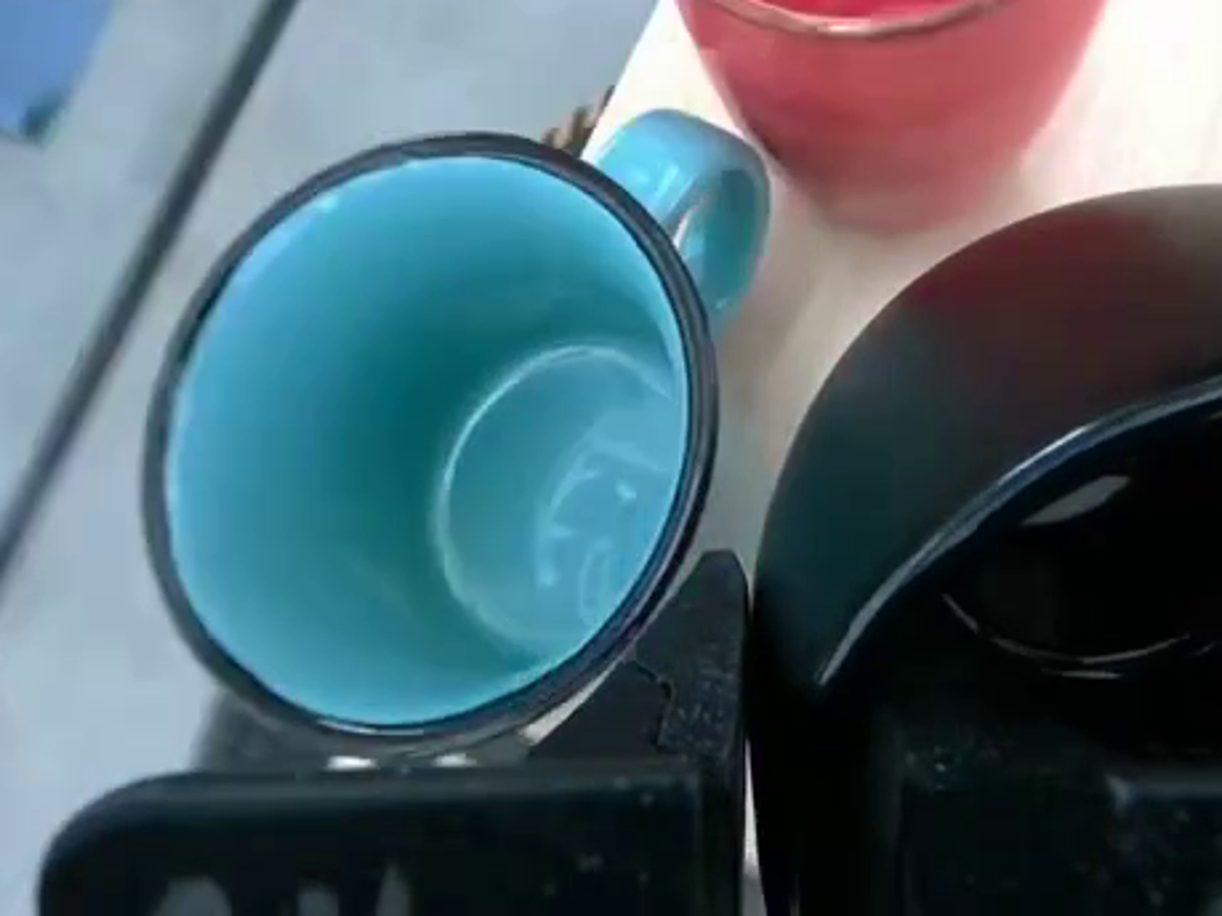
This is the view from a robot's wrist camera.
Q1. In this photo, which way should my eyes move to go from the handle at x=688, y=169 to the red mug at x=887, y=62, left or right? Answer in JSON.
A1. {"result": "right"}

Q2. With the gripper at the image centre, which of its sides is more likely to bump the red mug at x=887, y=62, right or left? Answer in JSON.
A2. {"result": "right"}

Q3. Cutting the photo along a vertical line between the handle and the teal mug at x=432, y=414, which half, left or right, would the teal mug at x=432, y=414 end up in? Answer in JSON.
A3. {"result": "left"}

